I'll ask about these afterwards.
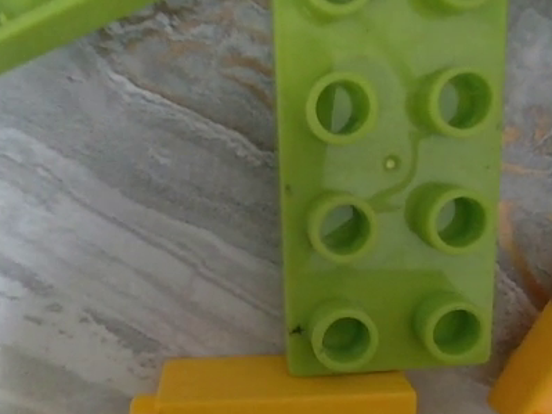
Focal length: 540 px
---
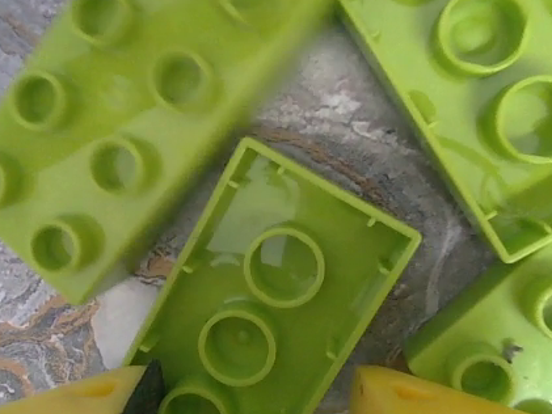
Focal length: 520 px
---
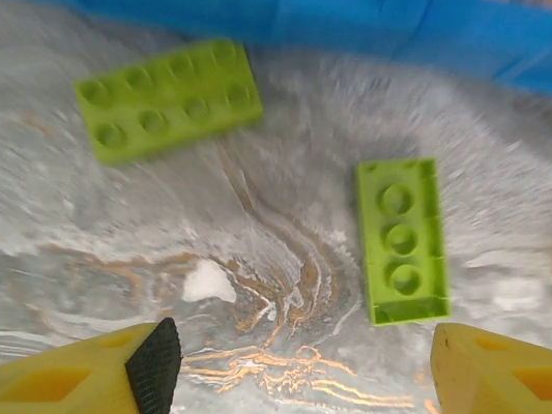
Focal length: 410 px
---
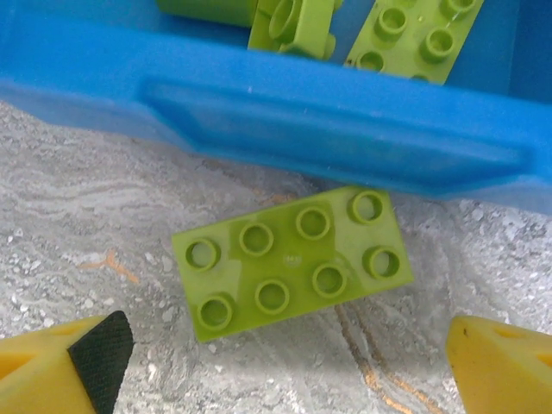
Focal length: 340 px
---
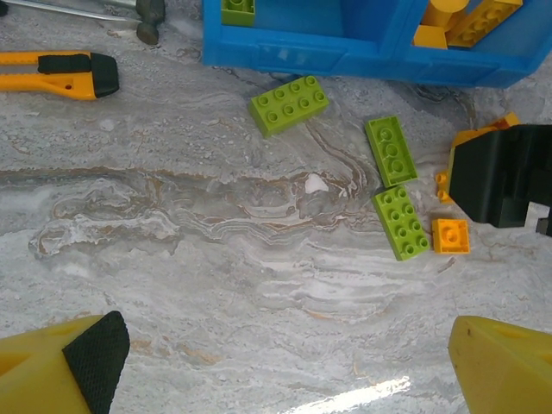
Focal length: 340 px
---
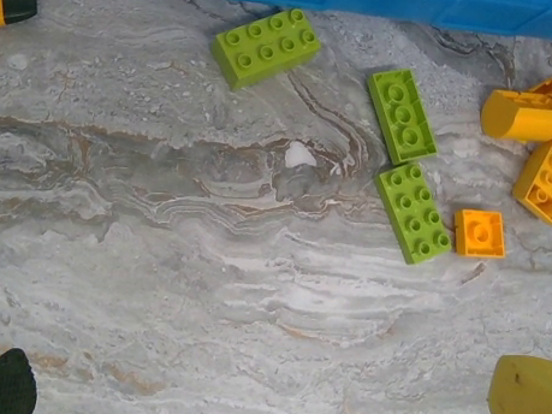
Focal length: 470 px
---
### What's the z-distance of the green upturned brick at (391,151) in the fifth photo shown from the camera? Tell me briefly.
Looks like 31.9 cm.

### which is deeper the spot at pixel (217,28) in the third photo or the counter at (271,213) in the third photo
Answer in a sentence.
The counter at (271,213) in the third photo is the more distant one.

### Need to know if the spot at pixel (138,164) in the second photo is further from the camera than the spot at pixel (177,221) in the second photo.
No.

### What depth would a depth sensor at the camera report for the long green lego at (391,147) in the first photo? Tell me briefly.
About 7.7 cm from the camera.

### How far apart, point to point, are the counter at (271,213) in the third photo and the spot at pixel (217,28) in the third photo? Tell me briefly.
Looks like 7.4 cm.

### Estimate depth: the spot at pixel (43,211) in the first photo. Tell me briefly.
8.3 cm, roughly.

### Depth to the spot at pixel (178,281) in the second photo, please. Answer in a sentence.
It's 8.7 cm away.

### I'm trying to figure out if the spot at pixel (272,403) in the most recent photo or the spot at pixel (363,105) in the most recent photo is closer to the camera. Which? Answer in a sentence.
The spot at pixel (272,403) in the most recent photo is closer.

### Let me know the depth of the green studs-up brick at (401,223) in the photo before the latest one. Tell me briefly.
Approximately 30.5 cm.

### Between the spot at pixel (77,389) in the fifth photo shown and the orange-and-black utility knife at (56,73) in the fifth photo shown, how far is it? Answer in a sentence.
I get 26.2 cm.

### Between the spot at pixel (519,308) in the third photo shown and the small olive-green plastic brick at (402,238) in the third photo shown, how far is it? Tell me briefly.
Estimated: 6.5 cm.

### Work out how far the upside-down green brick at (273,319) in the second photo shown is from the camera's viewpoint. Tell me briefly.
8.5 cm, roughly.

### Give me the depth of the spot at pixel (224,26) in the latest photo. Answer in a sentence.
That's 31.3 cm.

